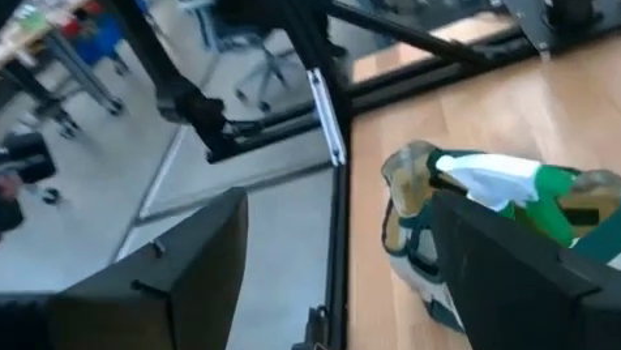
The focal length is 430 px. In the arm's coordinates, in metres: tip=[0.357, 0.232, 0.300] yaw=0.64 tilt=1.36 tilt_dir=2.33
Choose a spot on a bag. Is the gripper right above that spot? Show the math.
Bag: at (583, 208)
Going straight down, the gripper lands: below the picture
Offset right in the picture ≈ 0.090 m
Offset up in the picture ≈ 0.105 m
Picture right, in the arm's axes = (cos(yaw), sin(yaw)) = (cos(0.64), sin(0.64)) = (0.802, 0.597)
Picture up, in the arm's axes = (-sin(yaw), cos(yaw)) = (-0.597, 0.802)
Move = offset right × picture right + offset up × picture up = 0.090 × (0.802, 0.597) + 0.105 × (-0.597, 0.802) = (0.009, 0.138) m
Goal = tip + move = (0.357, 0.232) + (0.009, 0.138) = (0.366, 0.370) m
Length of the move = √(0.009² + 0.138²) = 0.138 m
Lined up (within 0.02 m)? 0.138 ≥ 0.02, so no
